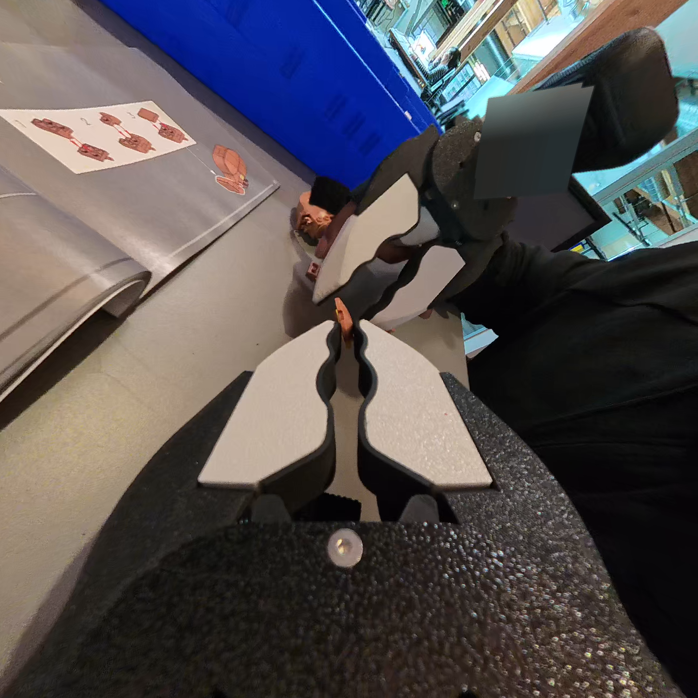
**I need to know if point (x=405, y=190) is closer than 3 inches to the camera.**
No

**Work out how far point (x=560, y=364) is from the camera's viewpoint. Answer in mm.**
Around 303 millimetres

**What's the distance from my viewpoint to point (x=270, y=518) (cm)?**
Around 5.6 centimetres

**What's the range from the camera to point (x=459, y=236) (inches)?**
Around 7.6 inches

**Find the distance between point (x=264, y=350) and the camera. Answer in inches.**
Around 7.0 inches

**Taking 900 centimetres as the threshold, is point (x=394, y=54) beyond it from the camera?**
No

